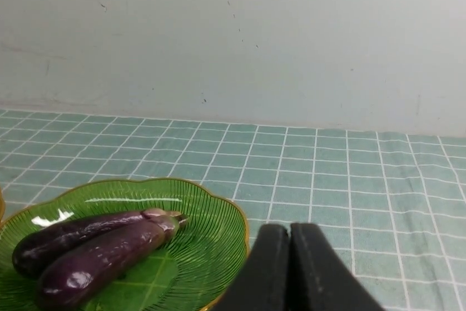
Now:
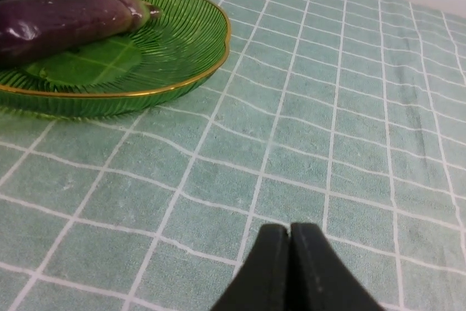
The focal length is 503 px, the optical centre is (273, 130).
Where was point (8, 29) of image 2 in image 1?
[66, 284]
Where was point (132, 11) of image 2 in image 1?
[164, 227]
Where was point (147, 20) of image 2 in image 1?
[177, 229]
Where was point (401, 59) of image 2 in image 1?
[407, 203]
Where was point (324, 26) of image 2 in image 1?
[332, 184]
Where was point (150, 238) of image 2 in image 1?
out of view
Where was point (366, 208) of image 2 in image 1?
out of view
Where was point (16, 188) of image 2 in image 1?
out of view
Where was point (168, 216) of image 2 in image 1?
out of view
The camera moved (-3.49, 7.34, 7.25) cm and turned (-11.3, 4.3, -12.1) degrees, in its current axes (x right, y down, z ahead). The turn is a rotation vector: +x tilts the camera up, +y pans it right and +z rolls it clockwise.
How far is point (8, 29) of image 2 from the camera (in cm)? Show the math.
Match in image 1: (66, 284)
Lens distortion: small
With the camera's turn undone = (66, 284) rotated by (11.3, -4.3, 12.1) degrees = (10, 134)
Parallax in y = 134 - 29 = 105 px
Pixels from centre = 134 - 130 = 4 px
Depth = (focal length * move down - pixels from centre * move ahead) / parallax = (503 * 7.34 - 4 * 7.25) / 105 = (3692.02 - 29) / 105 = 3663.02 / 105 = 34.9 cm
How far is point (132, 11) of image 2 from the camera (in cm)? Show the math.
Match in image 1: (164, 227)
Lens distortion: small
With the camera's turn undone = (164, 227) rotated by (11.3, -4.3, 12.1) degrees = (118, 99)
Parallax in y = 99 - 11 = 88 px
Pixels from centre = 99 - 130 = -31 px
Depth = (focal length * move down - pixels from centre * move ahead) / parallax = (503 * 7.34 - (-31) * 7.25) / 88 = (3692.02 - (-224.75)) / 88 = 3916.77 / 88 = 44.5 cm
